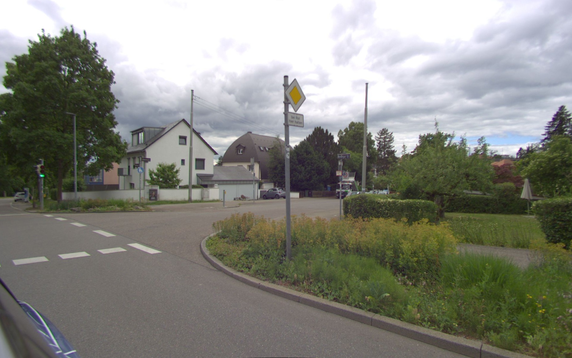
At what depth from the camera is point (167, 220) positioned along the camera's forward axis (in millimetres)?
13240

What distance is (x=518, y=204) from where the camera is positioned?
62.8 ft

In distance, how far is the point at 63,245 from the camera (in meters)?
7.65

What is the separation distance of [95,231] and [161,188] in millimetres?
17689

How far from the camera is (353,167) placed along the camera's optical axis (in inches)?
2316

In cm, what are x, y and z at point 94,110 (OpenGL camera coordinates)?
(-1550, 538, -2459)

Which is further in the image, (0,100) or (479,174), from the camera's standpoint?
(0,100)

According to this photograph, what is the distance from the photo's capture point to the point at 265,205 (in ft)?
86.5

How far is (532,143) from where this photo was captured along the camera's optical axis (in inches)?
1377

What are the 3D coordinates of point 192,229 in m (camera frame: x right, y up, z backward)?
(-3.26, -1.82, -10.91)

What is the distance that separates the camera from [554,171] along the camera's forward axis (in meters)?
18.4

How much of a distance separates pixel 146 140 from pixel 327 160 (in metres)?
31.0

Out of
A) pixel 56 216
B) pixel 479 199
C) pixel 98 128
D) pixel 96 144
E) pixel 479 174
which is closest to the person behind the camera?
pixel 479 174

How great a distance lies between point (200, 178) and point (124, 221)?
72.6 feet

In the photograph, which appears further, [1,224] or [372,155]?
[372,155]

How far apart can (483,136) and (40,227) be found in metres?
17.7

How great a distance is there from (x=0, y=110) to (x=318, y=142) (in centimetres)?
4174

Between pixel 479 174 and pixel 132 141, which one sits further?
pixel 132 141

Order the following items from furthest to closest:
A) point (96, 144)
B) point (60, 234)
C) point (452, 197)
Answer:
point (96, 144)
point (452, 197)
point (60, 234)

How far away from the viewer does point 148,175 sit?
31.6 meters

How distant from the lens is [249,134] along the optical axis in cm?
5406

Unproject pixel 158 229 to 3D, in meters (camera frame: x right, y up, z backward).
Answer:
(-4.34, -1.77, -10.49)

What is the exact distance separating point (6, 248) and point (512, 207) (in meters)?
24.8
